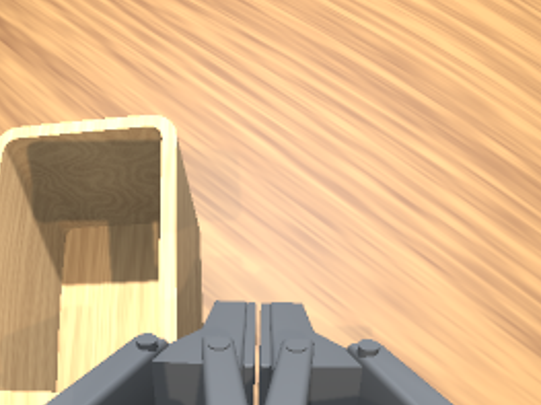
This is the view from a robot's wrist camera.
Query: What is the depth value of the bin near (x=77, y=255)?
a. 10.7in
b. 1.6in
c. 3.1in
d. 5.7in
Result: a.
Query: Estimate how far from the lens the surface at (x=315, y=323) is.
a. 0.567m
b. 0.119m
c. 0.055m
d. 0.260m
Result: d.
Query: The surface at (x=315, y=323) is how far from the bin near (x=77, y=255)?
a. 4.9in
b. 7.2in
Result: a.
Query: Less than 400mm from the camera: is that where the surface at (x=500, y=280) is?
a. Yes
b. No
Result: a.
